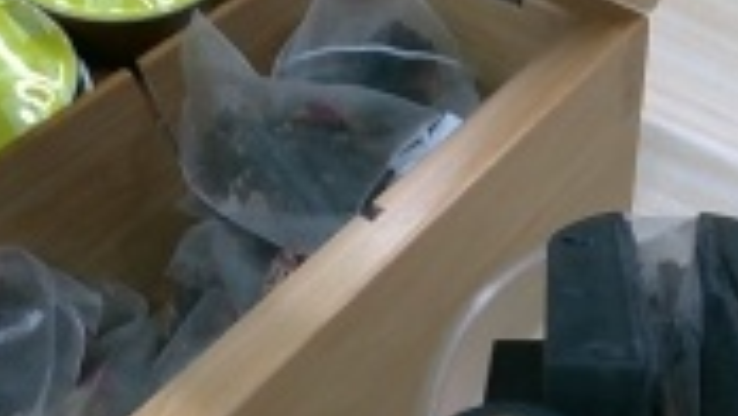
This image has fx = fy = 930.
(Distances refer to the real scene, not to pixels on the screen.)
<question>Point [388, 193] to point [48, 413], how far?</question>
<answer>Best guess: 2.7 inches.</answer>
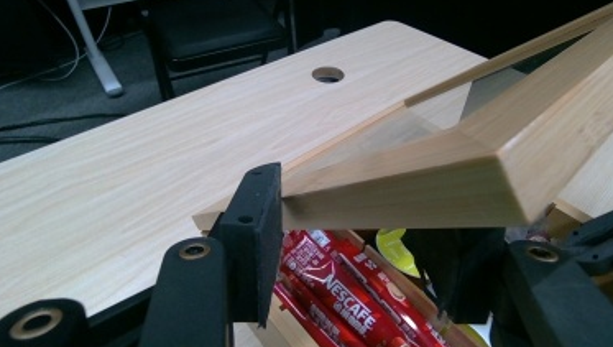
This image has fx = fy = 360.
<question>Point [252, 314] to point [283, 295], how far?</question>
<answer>Best guess: 5.7 inches.</answer>
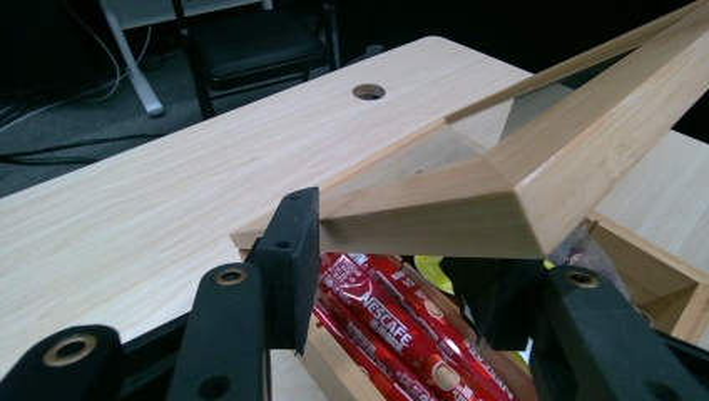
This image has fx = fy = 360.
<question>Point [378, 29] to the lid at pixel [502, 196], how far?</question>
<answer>Best guess: 75.2 inches.</answer>
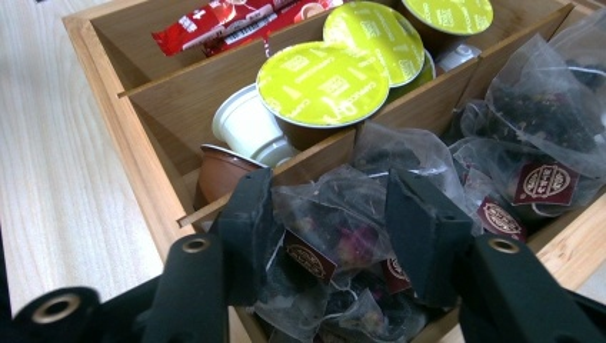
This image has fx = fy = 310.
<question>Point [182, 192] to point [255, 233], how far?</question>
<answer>Best guess: 2.8 inches.</answer>
